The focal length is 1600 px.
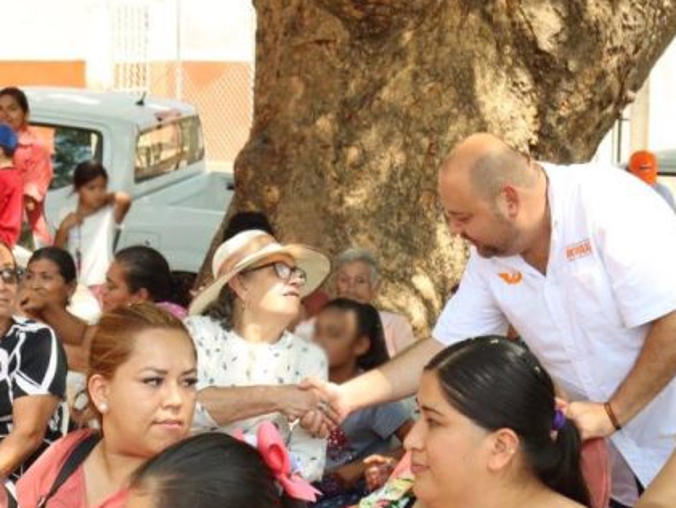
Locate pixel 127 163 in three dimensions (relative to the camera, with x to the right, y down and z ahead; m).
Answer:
(-1.38, -0.59, 10.44)

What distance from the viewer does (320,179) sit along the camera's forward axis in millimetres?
7259

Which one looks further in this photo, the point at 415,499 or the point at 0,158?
the point at 0,158

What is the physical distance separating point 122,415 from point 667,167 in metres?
7.99

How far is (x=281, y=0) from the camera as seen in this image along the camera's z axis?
7.33 meters

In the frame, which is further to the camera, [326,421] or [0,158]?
[0,158]

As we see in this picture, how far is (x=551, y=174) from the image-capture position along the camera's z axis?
4.52 m

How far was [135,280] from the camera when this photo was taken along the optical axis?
629cm

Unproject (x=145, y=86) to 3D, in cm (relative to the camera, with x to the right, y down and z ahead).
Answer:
(-249, -217, 2059)

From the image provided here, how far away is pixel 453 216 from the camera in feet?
14.6

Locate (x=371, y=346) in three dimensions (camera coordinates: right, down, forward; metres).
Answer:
(0.12, 0.34, 5.84)

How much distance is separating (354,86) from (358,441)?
2.07m

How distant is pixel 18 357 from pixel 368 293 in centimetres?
172

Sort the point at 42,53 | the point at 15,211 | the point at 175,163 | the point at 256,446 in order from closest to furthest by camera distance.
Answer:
1. the point at 256,446
2. the point at 15,211
3. the point at 175,163
4. the point at 42,53

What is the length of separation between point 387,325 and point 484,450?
3011mm

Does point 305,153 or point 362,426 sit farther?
point 305,153

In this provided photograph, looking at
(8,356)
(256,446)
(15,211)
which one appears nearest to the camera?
(256,446)

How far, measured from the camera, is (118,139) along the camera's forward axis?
10.5 meters

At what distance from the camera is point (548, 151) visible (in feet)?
23.2

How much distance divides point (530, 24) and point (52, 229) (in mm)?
4150

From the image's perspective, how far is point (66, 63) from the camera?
21.7 meters

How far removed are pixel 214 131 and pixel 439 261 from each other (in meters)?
13.4

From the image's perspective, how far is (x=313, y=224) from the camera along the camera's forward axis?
728cm
